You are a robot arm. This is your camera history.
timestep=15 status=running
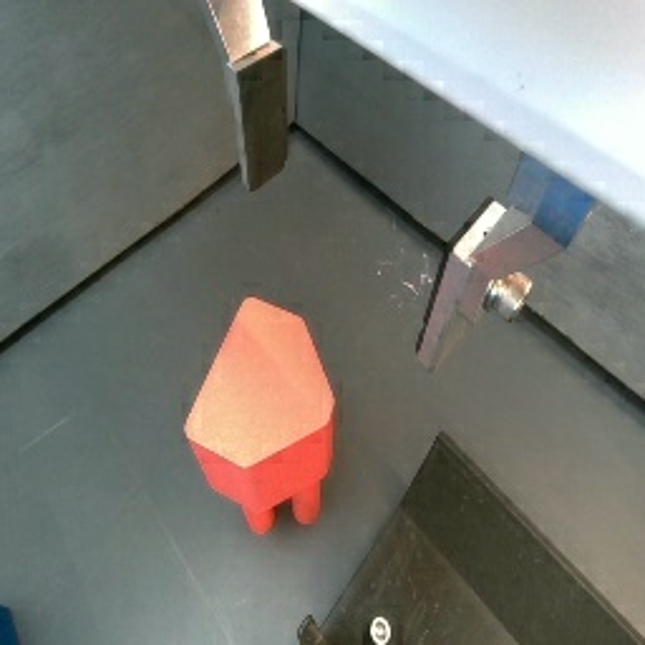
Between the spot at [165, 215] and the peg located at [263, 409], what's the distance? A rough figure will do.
About 24 cm, straight-line.
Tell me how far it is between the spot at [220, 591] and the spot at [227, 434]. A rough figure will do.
10 cm
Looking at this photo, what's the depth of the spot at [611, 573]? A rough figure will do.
Approximately 21 cm.
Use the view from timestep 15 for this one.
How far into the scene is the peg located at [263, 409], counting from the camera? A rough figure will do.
15 cm or so.
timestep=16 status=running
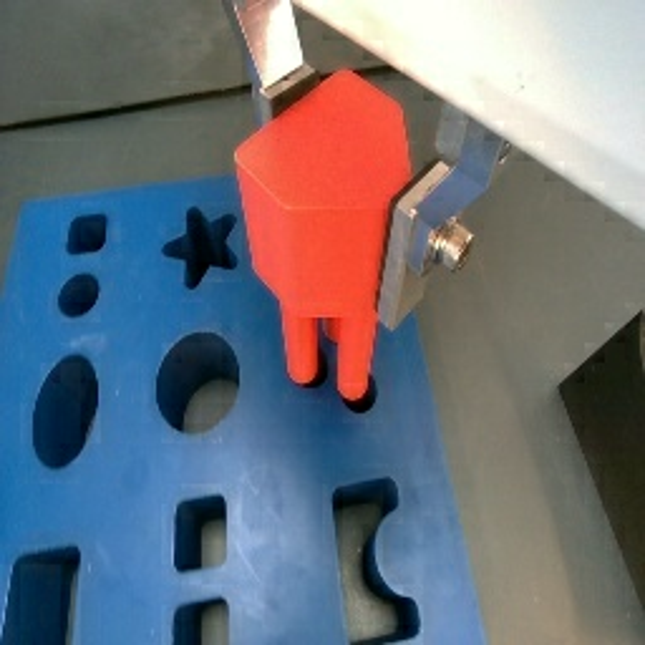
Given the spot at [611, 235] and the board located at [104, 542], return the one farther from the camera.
Looks like the spot at [611, 235].
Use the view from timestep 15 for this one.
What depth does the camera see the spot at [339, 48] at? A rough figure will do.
Approximately 35 cm.
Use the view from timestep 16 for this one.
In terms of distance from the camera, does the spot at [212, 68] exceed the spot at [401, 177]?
Yes.
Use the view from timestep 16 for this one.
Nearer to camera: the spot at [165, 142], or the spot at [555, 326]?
It's the spot at [555, 326].
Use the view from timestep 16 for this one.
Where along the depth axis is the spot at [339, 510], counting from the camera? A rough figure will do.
That's 23 cm.
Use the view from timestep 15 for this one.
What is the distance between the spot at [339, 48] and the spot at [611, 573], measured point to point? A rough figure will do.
Straight line: 34 cm.
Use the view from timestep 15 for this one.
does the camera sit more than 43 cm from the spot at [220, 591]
No.
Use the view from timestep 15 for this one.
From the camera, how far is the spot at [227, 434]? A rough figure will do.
Roughly 14 cm from the viewpoint.
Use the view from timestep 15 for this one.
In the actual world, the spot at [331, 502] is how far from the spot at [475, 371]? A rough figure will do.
Roughly 12 cm in a straight line.
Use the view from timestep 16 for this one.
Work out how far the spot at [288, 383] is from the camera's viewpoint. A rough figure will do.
It's roughly 21 cm from the lens.
